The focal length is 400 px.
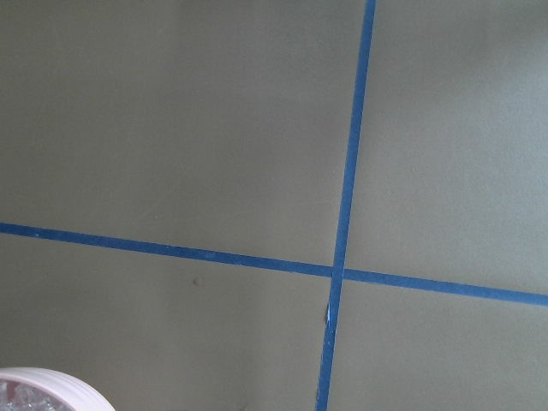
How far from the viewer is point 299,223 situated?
375 mm

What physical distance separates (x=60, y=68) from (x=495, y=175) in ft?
1.433

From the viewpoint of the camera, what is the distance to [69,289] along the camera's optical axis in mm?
374

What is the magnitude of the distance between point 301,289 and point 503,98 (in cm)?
26.7

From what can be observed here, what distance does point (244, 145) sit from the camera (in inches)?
15.06

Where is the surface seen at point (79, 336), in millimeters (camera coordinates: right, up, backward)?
(-183, -123, -370)

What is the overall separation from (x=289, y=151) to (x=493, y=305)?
237mm

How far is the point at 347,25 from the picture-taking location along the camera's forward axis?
0.391 meters

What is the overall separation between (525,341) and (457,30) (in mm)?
302

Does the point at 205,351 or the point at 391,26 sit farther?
the point at 391,26

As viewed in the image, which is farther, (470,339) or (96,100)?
(96,100)

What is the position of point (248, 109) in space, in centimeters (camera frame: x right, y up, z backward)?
(-2.6, 9.3, -38.5)

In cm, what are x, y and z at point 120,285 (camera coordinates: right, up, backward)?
(-14.6, -7.7, -37.4)

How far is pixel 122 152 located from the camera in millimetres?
385

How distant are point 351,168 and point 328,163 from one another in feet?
0.074

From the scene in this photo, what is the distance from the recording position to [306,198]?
1.237 ft

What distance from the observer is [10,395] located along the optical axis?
1.085ft

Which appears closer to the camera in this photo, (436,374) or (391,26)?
(436,374)

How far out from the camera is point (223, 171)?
381 mm

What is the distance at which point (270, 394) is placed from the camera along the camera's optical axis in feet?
1.187

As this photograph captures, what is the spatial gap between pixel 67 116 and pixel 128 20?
11.4cm
